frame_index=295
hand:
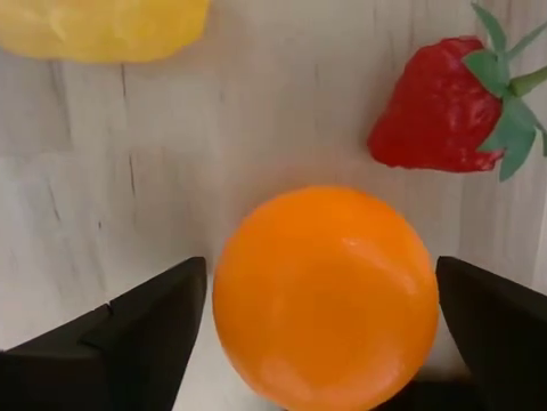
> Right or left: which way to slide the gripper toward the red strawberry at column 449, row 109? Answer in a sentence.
For alignment with the red strawberry at column 449, row 109, the direction of travel is right.
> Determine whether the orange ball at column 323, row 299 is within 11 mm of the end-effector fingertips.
no
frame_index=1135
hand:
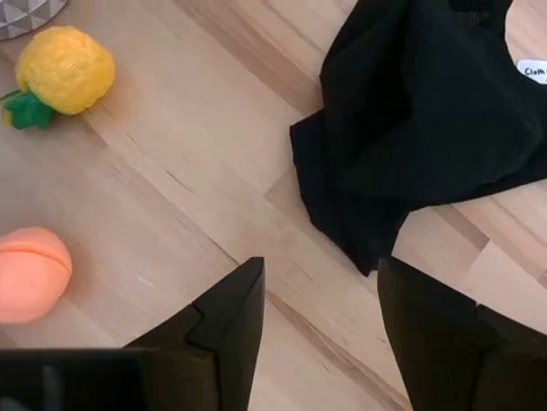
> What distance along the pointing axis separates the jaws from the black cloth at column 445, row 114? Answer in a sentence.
To be level with the black cloth at column 445, row 114, the gripper must still advance 124 mm.
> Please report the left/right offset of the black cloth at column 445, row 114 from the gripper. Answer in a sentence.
Relative to the jaws, the side-to-side position of the black cloth at column 445, row 114 is 78 mm right.
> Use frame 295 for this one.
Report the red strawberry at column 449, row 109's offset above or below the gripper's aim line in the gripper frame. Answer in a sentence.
In the eye-in-hand camera, the up/down gap between the gripper's aim and the red strawberry at column 449, row 109 is 47 mm up.
